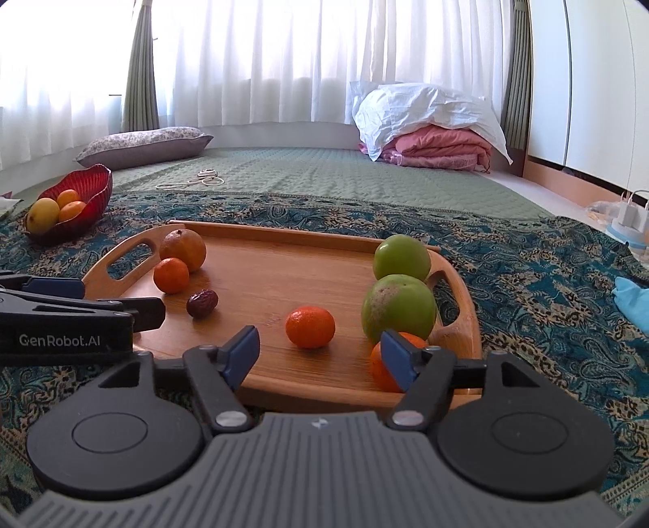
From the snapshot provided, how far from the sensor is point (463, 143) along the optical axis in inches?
45.94

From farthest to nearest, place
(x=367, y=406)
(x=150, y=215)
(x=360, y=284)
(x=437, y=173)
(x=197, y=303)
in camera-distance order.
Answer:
(x=437, y=173)
(x=150, y=215)
(x=360, y=284)
(x=197, y=303)
(x=367, y=406)

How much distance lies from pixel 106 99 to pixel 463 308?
1869 mm

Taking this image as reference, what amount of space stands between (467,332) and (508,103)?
5.735ft

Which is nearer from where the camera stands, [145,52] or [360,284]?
[360,284]

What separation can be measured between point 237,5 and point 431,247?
178.5 cm

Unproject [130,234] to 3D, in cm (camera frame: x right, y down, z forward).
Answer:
(-29.9, -3.9, 40.7)

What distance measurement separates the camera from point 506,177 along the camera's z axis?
1.241m

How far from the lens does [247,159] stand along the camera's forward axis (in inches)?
46.13

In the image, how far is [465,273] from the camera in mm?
347

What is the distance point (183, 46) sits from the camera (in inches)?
52.31

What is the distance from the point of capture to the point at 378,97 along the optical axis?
50.70 inches

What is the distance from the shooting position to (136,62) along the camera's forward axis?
1.210 m

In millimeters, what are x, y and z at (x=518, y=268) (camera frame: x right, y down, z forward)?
(272, 12, 356)

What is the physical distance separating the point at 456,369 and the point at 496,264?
0.358 m

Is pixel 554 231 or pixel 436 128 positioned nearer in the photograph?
pixel 554 231

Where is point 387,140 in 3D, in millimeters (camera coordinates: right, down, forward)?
(289, -525, 1247)

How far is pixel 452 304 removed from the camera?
0.947ft

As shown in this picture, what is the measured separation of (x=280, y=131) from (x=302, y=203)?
1.192 meters

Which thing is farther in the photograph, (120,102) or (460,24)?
(120,102)

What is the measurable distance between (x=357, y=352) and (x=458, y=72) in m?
1.752

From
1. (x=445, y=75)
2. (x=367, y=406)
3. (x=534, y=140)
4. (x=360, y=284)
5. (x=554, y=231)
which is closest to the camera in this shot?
(x=367, y=406)

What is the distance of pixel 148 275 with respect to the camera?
0.298m
